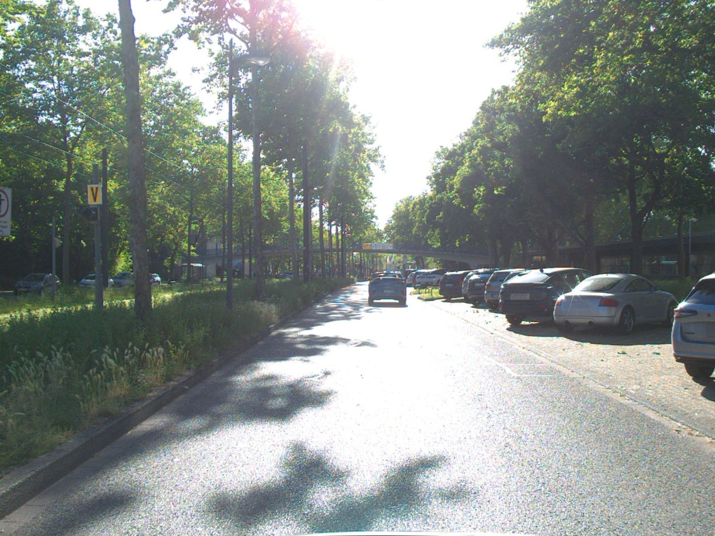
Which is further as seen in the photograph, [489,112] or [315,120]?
[489,112]

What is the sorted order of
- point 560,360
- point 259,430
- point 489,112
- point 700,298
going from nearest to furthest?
point 259,430
point 700,298
point 560,360
point 489,112

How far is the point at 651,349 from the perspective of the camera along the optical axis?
13288 millimetres

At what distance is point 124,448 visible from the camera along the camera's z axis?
20.9ft

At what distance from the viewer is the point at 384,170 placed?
193 ft

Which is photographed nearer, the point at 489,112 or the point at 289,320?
the point at 289,320

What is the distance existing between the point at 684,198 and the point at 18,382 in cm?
3617

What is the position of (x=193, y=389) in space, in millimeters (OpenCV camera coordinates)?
(-2098, 1480, 9304)

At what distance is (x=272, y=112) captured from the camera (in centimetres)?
3522

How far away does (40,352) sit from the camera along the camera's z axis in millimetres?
8106

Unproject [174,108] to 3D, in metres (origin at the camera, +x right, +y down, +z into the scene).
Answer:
(-11.42, -9.49, 45.24)

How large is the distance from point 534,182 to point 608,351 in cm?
1808

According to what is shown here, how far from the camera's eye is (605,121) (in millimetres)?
26703

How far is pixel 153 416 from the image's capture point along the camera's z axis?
7605 millimetres

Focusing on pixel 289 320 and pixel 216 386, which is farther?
pixel 289 320

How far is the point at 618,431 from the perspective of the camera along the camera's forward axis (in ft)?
23.3

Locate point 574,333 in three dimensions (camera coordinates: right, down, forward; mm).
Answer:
(5163, 1495, 17086)

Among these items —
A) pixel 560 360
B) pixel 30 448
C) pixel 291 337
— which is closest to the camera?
pixel 30 448

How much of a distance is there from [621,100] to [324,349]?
17434 millimetres

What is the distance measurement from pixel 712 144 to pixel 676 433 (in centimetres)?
3317

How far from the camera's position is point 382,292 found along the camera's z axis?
107ft

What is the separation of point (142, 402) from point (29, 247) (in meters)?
63.7

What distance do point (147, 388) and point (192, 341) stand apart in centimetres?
241
